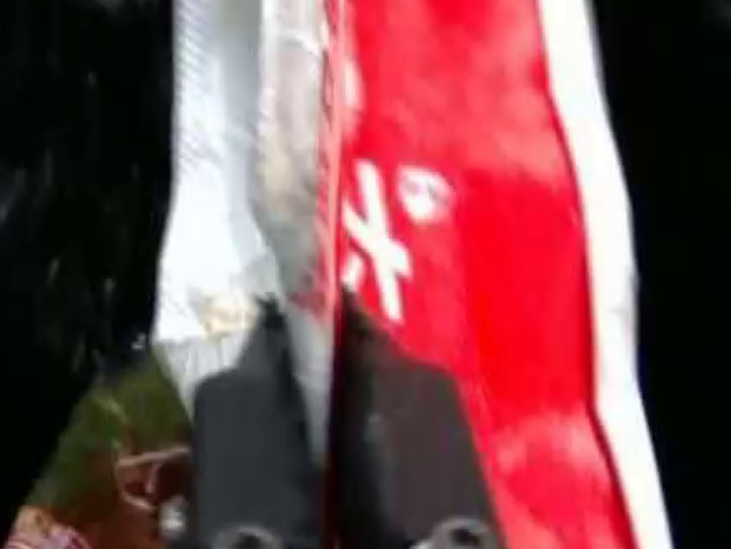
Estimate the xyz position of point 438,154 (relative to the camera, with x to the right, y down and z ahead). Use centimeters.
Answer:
(1.3, -1.7, 16.5)

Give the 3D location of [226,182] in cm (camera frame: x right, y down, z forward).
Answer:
(-2.6, -1.3, 15.2)

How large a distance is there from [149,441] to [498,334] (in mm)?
104

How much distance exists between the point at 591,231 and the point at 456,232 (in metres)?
0.025

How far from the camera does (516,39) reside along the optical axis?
0.573ft

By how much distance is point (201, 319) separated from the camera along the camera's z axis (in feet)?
0.488

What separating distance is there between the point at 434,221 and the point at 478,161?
14 mm

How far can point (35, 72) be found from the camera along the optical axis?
222mm

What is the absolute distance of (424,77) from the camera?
0.167 meters

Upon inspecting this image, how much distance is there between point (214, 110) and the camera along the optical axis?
6.08 inches

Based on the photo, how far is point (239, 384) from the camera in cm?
12.0

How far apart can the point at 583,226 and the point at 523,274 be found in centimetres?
1.4

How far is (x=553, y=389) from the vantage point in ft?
0.518

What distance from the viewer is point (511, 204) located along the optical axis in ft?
0.543

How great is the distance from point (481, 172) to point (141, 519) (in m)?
0.109

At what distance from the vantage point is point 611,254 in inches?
6.40

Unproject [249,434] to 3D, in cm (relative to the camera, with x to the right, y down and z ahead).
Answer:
(-1.6, 1.7, 11.1)
